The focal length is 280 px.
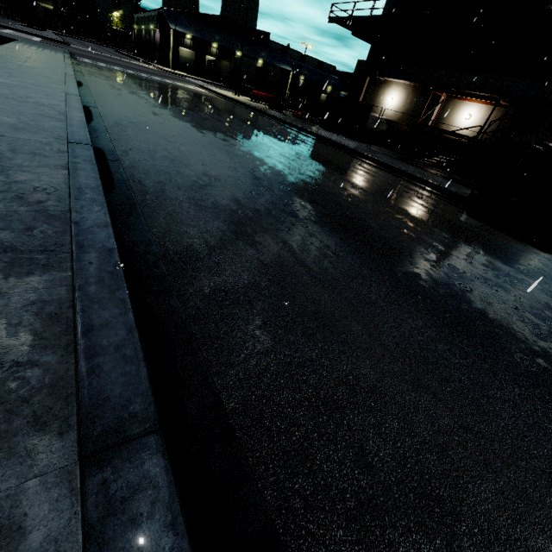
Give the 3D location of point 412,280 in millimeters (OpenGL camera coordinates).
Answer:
(1989, -69, -4016)

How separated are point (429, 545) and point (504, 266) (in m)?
5.78

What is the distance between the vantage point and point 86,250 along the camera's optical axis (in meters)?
2.32

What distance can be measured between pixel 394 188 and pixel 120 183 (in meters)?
8.54

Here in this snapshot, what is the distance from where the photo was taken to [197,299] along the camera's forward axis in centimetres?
259

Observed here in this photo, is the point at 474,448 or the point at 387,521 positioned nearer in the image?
the point at 387,521

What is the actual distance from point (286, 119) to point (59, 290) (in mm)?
20812

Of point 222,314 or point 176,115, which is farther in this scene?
point 176,115

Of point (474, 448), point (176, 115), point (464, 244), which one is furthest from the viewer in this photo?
point (176, 115)

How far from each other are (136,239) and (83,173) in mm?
1431

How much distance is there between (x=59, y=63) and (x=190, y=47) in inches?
1946

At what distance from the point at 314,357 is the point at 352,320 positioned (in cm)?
76

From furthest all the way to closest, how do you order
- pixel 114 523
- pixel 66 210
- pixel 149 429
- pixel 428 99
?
pixel 428 99, pixel 66 210, pixel 149 429, pixel 114 523

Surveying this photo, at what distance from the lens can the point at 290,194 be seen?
6.01 metres

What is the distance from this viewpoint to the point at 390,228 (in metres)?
5.74

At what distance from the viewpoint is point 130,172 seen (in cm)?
477

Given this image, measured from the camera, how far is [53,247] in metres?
2.29

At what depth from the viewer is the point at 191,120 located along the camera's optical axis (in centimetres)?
1087

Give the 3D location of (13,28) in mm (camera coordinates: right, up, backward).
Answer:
(-29885, 28118, -31406)

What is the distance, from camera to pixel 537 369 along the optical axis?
2.99 metres

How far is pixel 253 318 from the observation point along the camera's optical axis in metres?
2.56

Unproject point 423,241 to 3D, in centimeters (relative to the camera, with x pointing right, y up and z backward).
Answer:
(299, 69, -558)
